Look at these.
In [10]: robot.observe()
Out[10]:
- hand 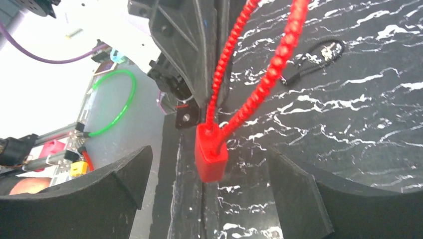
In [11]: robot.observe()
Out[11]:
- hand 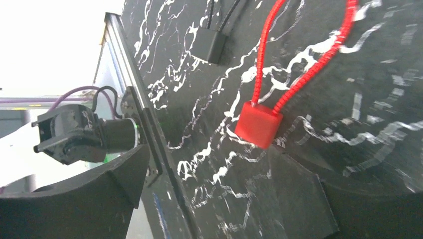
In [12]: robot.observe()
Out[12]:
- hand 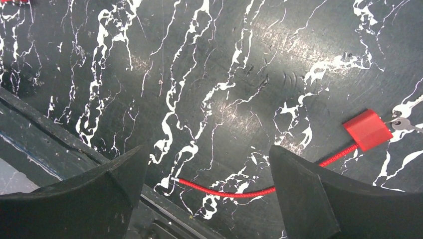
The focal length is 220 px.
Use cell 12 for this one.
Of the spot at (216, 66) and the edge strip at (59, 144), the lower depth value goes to the spot at (216, 66).
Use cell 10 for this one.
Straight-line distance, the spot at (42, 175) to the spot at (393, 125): one hundred one centimetres.
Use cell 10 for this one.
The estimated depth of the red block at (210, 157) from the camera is fourteen centimetres.
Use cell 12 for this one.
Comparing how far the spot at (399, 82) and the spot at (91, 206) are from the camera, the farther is the spot at (399, 82).
